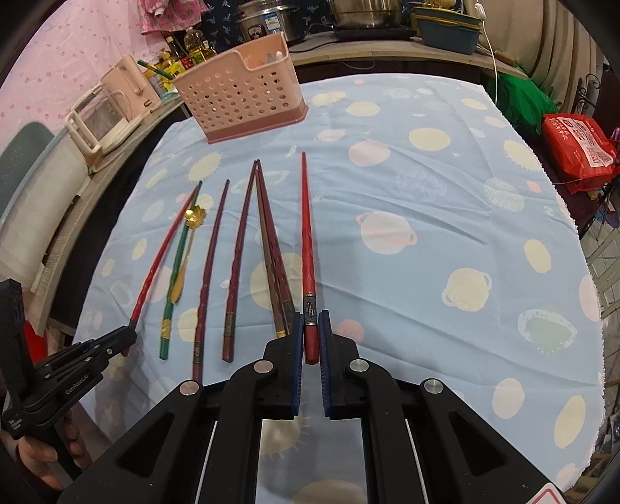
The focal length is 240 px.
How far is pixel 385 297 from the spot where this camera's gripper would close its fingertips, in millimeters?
63

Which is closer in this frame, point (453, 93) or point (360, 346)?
point (360, 346)

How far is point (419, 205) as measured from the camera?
0.195 meters

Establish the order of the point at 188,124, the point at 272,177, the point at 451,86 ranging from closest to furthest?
1. the point at 272,177
2. the point at 451,86
3. the point at 188,124

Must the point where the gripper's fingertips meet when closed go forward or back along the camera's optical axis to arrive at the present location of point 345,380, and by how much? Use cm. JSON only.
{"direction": "back", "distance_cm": 6.1}

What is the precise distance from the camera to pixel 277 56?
0.762 feet

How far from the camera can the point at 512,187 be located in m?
0.179

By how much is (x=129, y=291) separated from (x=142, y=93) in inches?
27.25

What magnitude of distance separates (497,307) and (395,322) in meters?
0.082

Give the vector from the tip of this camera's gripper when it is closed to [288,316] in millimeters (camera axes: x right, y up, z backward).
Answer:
(-18, -4, -42)

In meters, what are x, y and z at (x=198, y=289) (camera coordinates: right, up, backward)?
(-0.108, -0.027, -0.211)

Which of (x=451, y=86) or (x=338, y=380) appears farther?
(x=451, y=86)

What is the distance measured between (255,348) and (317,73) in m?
0.746

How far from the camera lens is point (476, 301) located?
0.472 feet

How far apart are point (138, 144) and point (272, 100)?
39.9 centimetres

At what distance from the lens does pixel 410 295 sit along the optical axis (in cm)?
16.0

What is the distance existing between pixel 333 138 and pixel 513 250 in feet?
0.784

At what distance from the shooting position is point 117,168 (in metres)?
0.381

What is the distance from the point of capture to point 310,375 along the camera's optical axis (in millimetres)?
150

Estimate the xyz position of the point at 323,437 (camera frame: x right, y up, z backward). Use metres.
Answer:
(0.008, -0.116, -0.126)

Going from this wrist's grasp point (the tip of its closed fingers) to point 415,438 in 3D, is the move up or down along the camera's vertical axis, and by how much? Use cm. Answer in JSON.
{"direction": "down", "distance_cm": 1.7}

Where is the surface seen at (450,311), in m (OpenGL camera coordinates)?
(0.098, -0.035, -0.147)

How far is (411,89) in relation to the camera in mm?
318

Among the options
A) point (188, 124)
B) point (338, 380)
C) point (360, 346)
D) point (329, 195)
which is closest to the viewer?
point (338, 380)

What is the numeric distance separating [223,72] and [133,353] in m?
0.376

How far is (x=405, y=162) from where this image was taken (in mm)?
225

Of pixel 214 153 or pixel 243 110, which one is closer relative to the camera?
pixel 243 110
